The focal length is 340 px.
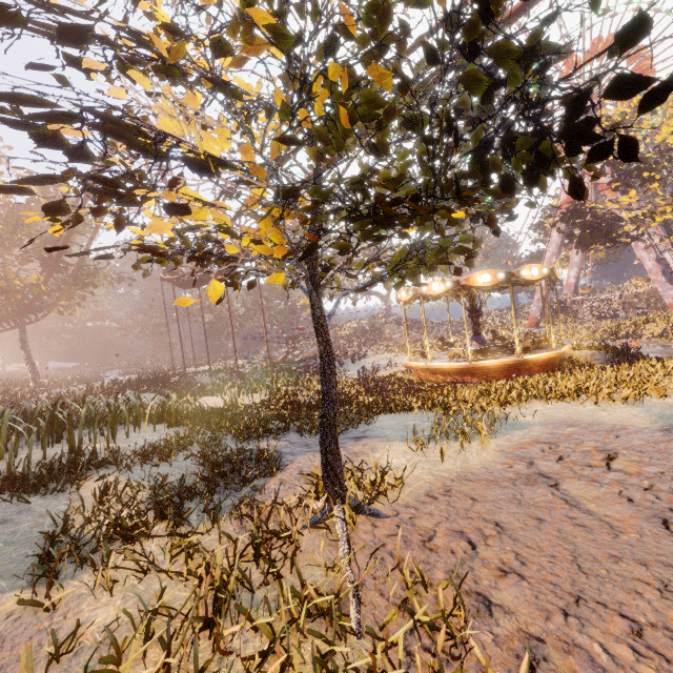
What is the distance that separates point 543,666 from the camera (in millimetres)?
2109

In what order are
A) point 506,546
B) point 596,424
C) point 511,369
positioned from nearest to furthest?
point 506,546 → point 596,424 → point 511,369

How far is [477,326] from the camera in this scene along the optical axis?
696 inches

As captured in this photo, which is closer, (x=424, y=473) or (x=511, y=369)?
(x=424, y=473)

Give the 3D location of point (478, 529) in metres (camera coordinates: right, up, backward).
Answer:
(1.51, -2.04, -3.56)

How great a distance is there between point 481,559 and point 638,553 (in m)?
1.34

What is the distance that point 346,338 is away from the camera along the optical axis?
61750 millimetres

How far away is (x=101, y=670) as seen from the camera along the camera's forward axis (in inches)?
77.4

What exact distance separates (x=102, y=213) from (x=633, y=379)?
10.9m

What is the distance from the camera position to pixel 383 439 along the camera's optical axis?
6711 mm

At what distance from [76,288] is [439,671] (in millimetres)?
38822

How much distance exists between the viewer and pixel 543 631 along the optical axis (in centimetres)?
235

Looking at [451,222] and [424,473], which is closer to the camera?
[451,222]

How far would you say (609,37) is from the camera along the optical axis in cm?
3853

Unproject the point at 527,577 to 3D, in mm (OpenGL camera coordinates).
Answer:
(1614, -2041, -2846)

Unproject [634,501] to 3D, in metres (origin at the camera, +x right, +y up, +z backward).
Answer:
(3.28, -1.81, -3.70)

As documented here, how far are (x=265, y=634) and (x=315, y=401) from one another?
38.2ft

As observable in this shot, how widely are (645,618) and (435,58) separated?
4282mm

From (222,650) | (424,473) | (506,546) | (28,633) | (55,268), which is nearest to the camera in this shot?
(222,650)

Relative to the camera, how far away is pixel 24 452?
7426 millimetres

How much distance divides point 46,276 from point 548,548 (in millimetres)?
34680

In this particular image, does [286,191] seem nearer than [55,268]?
Yes

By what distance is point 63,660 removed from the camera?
88.2 inches
